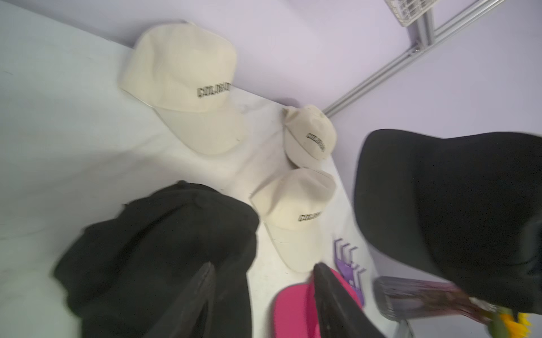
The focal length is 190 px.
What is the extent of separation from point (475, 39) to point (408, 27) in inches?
7.27

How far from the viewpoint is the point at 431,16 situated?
0.467 metres

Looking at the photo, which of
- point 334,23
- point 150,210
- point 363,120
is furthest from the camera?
point 363,120

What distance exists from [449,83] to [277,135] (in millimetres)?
529

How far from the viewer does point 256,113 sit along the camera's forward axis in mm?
503

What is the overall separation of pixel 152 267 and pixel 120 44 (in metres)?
0.346

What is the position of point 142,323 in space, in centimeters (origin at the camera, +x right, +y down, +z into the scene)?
(-10.5, 12.5, 16.0)

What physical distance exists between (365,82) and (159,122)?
69.6 cm

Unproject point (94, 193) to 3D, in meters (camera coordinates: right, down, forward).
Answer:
(-0.201, 0.029, 0.222)

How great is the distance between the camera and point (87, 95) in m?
0.255

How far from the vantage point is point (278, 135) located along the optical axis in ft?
1.749

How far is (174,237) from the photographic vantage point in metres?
0.169

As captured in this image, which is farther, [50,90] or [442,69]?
[442,69]

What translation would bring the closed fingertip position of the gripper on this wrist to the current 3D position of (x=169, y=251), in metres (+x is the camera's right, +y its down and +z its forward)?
(-0.083, 0.018, 0.067)

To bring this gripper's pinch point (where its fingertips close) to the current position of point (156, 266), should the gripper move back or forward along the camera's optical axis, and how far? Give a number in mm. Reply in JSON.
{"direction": "forward", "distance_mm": 57}

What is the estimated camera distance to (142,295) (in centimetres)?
14.4

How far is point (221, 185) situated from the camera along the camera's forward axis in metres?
0.344

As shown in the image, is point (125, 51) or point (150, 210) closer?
point (150, 210)

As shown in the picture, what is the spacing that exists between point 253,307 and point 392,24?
0.679 metres

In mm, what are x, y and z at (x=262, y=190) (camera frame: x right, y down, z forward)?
(-10, 47, 391)

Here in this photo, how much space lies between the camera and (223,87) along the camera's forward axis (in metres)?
0.362

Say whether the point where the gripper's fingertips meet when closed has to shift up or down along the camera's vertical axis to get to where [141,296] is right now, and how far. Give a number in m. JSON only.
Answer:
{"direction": "down", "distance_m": 0.042}

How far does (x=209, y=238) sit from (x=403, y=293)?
60.6cm

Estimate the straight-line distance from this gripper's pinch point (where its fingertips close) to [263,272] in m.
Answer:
0.268

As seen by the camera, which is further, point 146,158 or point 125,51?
point 125,51

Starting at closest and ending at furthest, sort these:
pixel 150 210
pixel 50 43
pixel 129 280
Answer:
pixel 129 280
pixel 150 210
pixel 50 43

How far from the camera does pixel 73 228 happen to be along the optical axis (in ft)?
0.652
